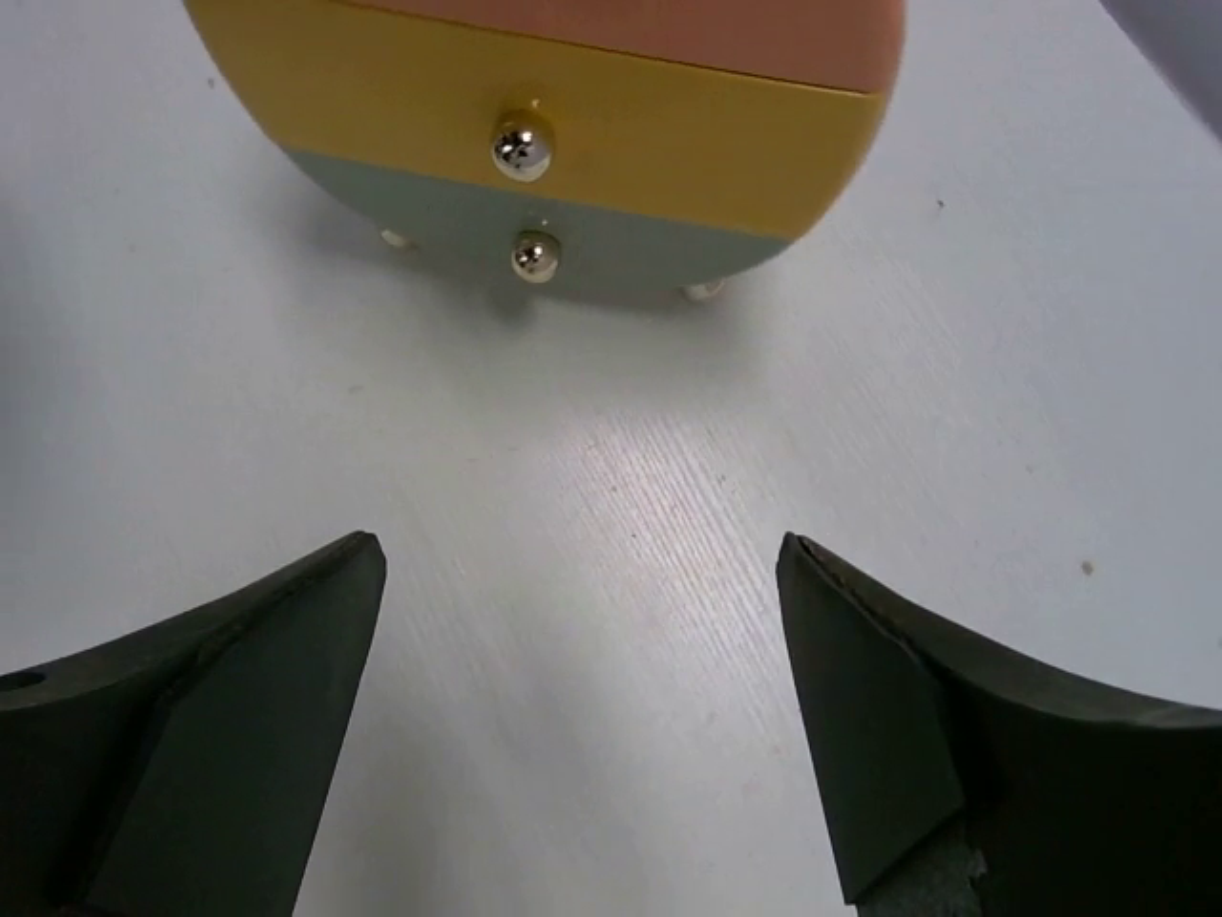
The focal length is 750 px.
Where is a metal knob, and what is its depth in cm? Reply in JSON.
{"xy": [537, 253], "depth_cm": 31.8}
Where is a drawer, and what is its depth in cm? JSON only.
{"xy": [358, 85], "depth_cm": 24.6}
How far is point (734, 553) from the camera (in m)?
0.362
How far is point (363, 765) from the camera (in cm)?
33.2
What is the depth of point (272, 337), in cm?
37.7
